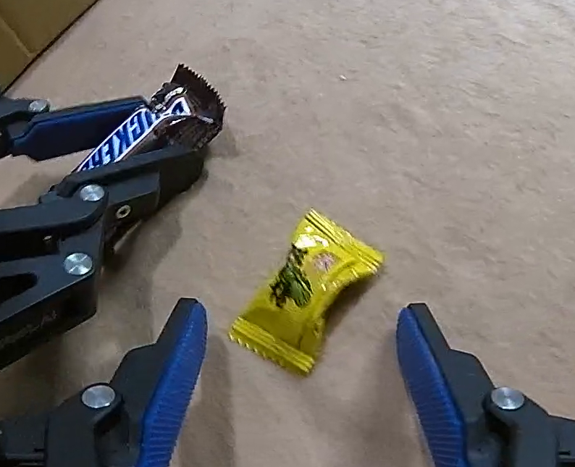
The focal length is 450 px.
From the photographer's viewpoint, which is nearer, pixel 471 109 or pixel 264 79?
pixel 471 109

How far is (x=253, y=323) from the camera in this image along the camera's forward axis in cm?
13.3

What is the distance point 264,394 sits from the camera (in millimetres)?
125

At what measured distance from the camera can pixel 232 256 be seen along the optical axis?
146 millimetres

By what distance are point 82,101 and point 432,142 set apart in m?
0.165

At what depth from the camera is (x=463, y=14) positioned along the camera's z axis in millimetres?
169

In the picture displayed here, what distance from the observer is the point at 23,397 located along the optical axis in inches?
5.46

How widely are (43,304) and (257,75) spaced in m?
0.126

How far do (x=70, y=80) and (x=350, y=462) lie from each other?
219mm

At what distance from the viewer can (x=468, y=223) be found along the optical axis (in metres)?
0.133

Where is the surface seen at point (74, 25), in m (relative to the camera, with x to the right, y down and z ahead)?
(-0.134, -0.127, 0.234)

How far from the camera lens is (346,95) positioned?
0.163 m

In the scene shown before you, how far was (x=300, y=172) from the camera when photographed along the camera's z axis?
0.503ft

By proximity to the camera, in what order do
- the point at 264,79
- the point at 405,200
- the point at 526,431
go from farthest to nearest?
the point at 264,79 → the point at 405,200 → the point at 526,431

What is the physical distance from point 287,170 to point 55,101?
0.458 feet

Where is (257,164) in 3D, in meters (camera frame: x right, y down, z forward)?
(-0.011, -0.025, 0.159)

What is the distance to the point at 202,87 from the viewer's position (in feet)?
0.522

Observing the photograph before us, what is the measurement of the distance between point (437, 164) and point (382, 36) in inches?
2.65

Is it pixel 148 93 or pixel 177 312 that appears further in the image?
pixel 148 93

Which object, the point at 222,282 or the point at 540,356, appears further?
the point at 222,282

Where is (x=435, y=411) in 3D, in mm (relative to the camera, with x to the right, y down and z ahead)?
(30, 37, 83)

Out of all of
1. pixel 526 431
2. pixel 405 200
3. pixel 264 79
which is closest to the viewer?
pixel 526 431

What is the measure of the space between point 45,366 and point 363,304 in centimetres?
11.5
